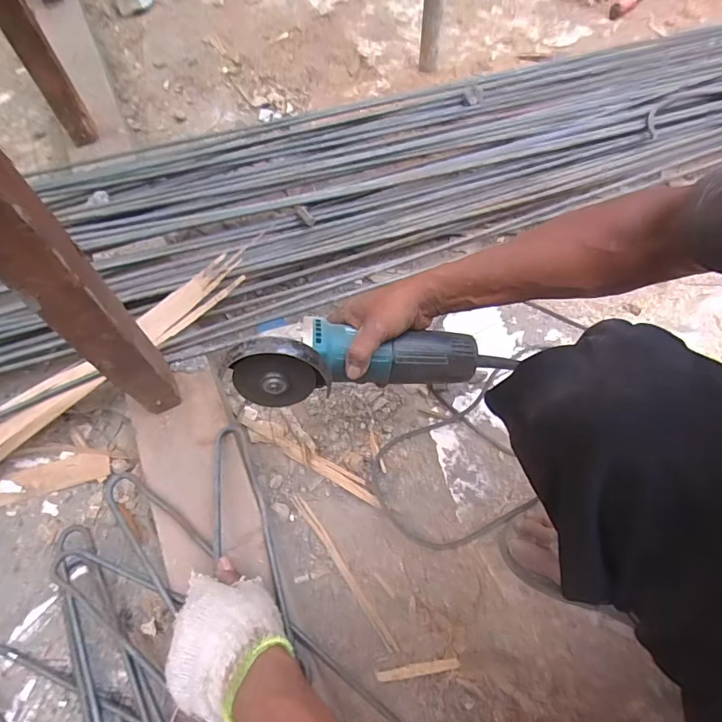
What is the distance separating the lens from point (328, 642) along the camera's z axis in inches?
20.14

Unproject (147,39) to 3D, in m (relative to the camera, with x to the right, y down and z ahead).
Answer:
(-0.550, -0.829, 1.159)

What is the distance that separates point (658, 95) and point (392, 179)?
553 mm

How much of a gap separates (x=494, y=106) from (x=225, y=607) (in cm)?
94.1

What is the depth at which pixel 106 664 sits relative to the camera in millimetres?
497

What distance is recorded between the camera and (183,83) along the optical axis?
106.7 centimetres

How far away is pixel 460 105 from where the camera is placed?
883 millimetres

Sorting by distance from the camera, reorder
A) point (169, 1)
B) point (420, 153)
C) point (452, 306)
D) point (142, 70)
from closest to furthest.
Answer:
1. point (452, 306)
2. point (420, 153)
3. point (142, 70)
4. point (169, 1)

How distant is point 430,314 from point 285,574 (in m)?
0.353

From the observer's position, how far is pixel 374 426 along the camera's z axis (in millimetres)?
645

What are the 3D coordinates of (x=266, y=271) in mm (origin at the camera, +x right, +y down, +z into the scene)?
(-143, -136, 683)

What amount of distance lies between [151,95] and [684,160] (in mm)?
1117

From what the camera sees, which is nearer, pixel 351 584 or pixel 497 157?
pixel 351 584

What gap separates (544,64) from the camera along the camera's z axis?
3.309ft

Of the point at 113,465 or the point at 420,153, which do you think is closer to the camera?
the point at 113,465

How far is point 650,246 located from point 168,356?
0.576 meters

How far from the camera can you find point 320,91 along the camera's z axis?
3.480ft

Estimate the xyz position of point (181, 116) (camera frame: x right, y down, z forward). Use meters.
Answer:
(-0.399, -0.544, 1.001)

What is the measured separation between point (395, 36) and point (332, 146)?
56.7cm

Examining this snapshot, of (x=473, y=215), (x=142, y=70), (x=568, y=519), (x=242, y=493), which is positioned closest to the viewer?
(x=568, y=519)

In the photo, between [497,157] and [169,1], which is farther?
[169,1]

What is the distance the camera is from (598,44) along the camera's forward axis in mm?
1030

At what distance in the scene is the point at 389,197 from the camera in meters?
0.739
